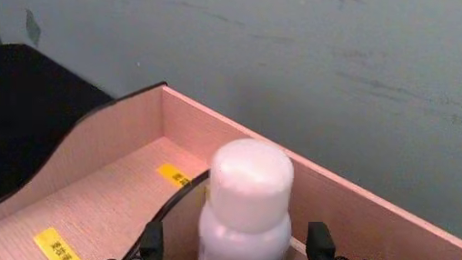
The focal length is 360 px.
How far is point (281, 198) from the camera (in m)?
0.147
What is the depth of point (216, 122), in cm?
28.3
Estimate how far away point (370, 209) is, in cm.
21.3
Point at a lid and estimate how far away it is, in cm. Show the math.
Location: (252, 170)
Opposite edges: (242, 230), (257, 140)
Size in the image = √((257 - 242)² + (230 - 140)²) = 91 px
Physical size ≈ 3.9 cm
Distance from the camera = focal length · physical size / size in the image = 360 · 3.9 / 91 = 15.4 cm
